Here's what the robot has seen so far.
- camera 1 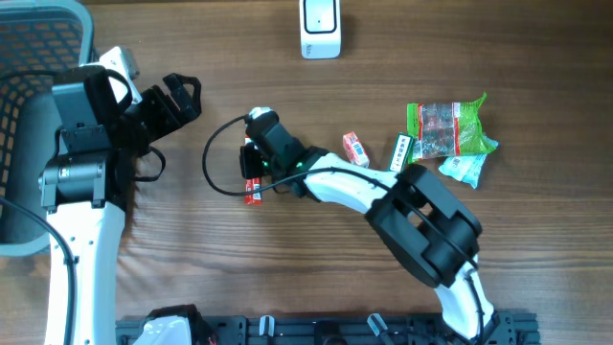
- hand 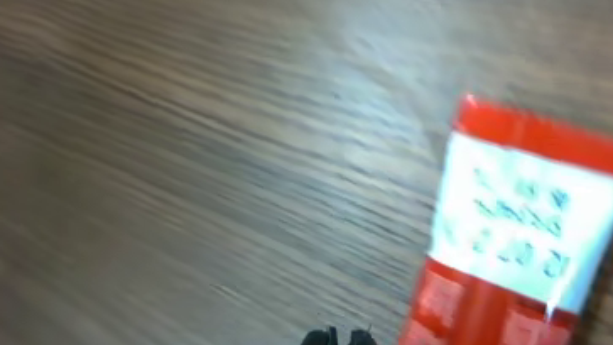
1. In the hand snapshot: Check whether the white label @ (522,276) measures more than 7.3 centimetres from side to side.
no
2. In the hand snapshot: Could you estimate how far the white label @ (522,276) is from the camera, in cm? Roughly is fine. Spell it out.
ten centimetres
